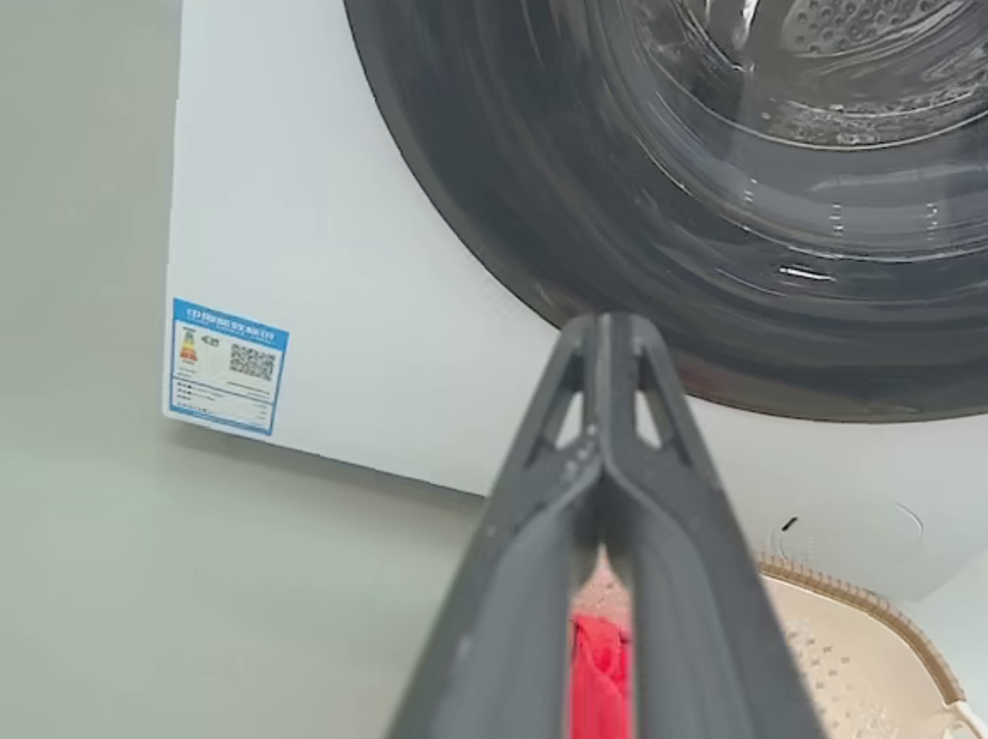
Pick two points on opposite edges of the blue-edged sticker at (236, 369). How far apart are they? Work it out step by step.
Physical size ≈ 6.9 cm
Endpoints: (169, 356), (280, 378)
Size in the image = √((280 − 169)² + (378 − 356)²) = 113 px
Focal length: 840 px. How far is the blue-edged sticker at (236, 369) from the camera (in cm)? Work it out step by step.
Depth = focal length × physical size ÷ size in the image = 840 × 6.9 ÷ 113 = 51.3 cm
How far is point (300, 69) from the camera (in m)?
0.378
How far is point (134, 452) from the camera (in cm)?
56.2
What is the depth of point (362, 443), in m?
0.566
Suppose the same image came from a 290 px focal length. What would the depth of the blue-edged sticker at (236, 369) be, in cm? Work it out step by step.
Depth = focal length × physical size ÷ size in the image = 290 × 6.9 ÷ 113 = 17.7 cm
